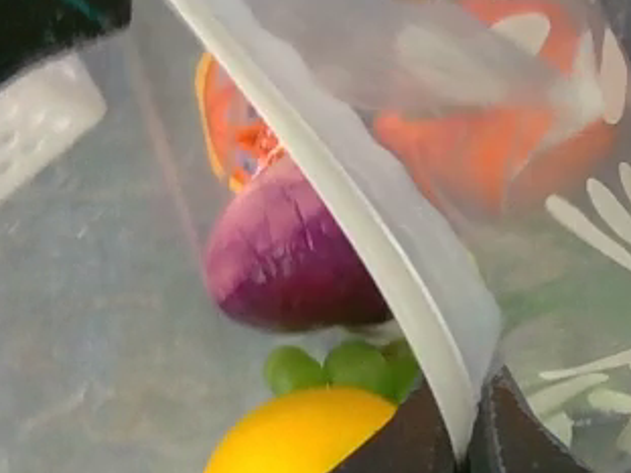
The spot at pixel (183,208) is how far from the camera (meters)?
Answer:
0.383
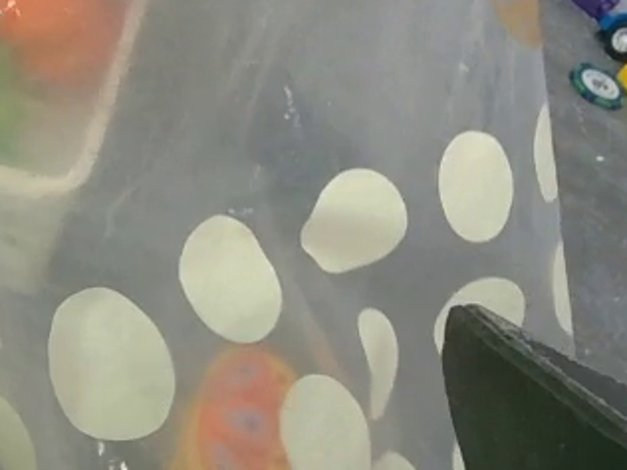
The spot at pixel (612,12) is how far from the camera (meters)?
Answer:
0.654
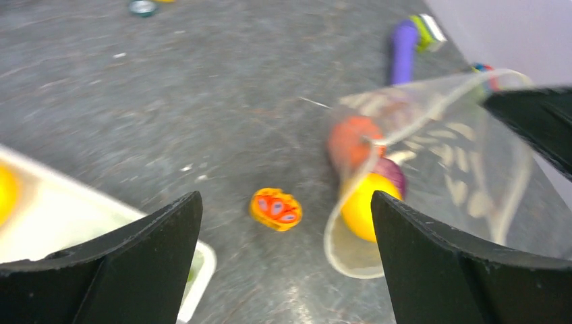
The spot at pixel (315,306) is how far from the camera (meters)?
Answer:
0.365
